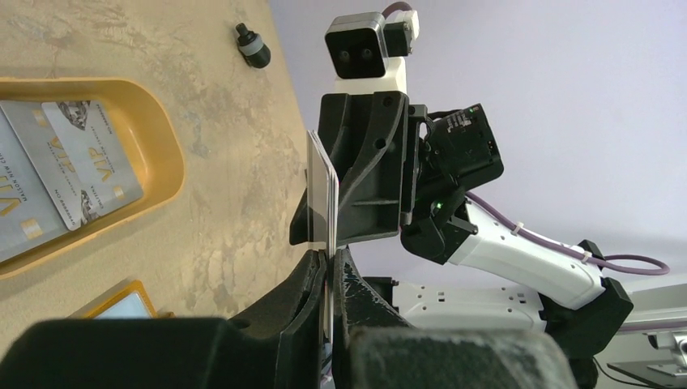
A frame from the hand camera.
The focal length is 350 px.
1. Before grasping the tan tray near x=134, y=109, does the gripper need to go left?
Yes
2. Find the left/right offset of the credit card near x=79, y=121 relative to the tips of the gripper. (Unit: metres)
left by 0.194
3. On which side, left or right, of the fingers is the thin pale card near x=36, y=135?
left
